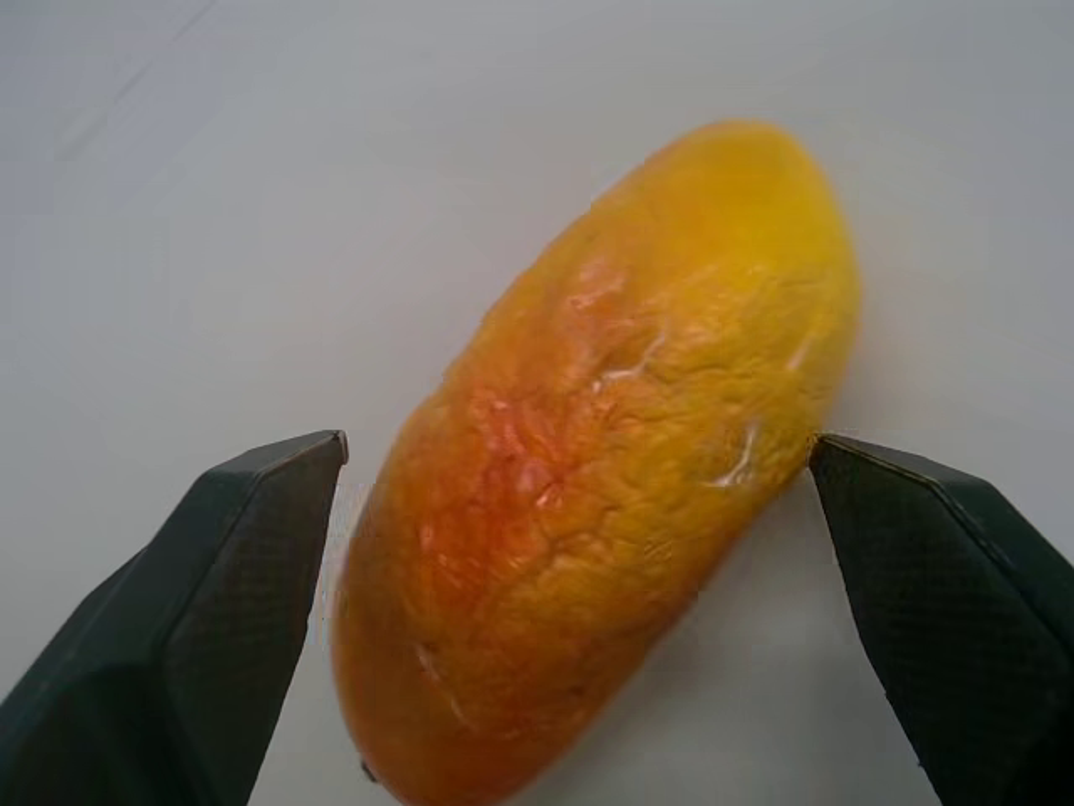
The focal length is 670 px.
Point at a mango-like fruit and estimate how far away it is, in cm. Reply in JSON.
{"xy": [635, 398], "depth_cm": 7.6}
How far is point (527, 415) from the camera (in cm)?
7.9
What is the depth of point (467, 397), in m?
0.084
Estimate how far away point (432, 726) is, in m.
0.079
